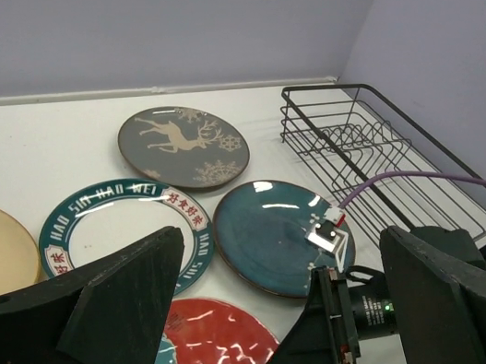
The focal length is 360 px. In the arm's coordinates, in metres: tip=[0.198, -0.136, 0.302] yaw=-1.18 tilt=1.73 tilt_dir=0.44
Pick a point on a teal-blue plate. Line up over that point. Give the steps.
Teal-blue plate: at (262, 221)
Where the gripper would land: below the picture
Gap right in the picture ≈ 0.047 m
Gap up in the picture ≈ 0.278 m
Picture right, in the arm's axes = (cos(yaw), sin(yaw)) = (cos(-1.18), sin(-1.18)) = (0.381, -0.925)
Picture up, in the arm's axes = (-sin(yaw), cos(yaw)) = (0.925, 0.381)
Move = gap right × picture right + gap up × picture up = 0.047 × (0.381, -0.925) + 0.278 × (0.925, 0.381) = (0.275, 0.062) m
New position = tip + move = (0.198, -0.136) + (0.275, 0.062) = (0.473, -0.074) m
Length of the move = √(0.275² + 0.062²) = 0.282 m
Lined up already (within 0.02 m)? 0.282 ≥ 0.02, so no
